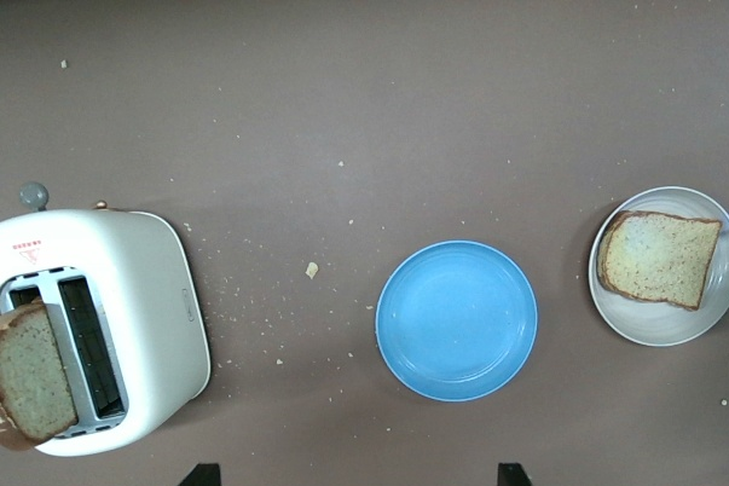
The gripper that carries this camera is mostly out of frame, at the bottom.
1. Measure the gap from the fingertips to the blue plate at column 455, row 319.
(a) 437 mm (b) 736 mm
(a) 437 mm
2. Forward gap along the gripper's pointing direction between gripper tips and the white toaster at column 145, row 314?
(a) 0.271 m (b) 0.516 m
(a) 0.271 m
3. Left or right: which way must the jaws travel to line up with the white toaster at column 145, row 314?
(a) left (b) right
(a) left
